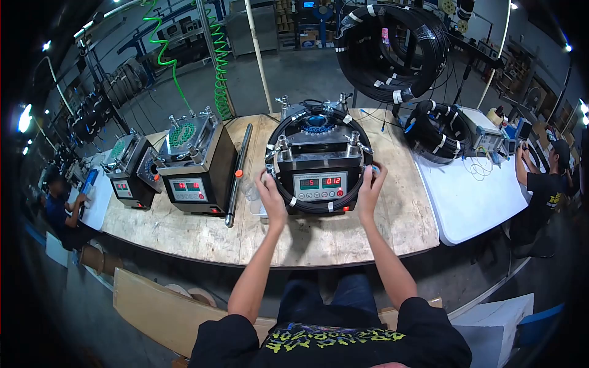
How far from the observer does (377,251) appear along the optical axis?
1.381 feet

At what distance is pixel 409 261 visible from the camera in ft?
3.59

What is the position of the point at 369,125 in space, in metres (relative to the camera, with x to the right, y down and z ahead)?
(0.306, -0.227, 0.868)

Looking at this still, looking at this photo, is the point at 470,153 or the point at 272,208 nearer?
the point at 272,208

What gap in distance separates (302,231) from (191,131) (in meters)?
0.50

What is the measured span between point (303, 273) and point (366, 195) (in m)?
0.47

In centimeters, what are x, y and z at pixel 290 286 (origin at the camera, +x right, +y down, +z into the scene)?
(-6.3, 43.9, 62.6)

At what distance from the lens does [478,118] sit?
2.405 feet

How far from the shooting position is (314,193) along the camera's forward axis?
53.8 centimetres

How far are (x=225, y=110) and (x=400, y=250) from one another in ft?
3.42

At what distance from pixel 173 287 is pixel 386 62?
1729mm

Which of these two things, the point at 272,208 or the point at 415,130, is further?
the point at 415,130

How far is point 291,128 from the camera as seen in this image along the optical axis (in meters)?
0.50

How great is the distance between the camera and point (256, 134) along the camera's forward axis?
875 millimetres

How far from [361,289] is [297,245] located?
289 millimetres

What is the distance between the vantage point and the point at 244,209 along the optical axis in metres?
0.66

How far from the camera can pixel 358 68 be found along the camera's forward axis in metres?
0.53

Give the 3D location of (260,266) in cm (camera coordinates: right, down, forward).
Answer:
(-10.8, 22.2, 39.0)

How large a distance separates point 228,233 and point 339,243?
0.39 meters

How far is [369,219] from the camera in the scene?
0.45m
